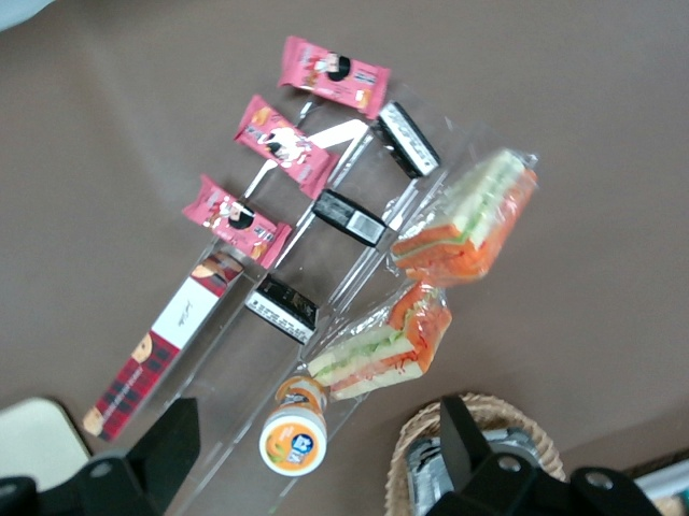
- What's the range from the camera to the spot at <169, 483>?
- That's 0.118 metres.
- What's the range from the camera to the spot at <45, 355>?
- That's 0.568 metres.
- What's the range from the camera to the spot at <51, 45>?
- That's 0.514 metres.
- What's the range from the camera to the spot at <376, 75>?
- That's 0.462 metres.
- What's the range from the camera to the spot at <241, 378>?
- That's 0.572 metres.
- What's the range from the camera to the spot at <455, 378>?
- That's 0.577 metres.
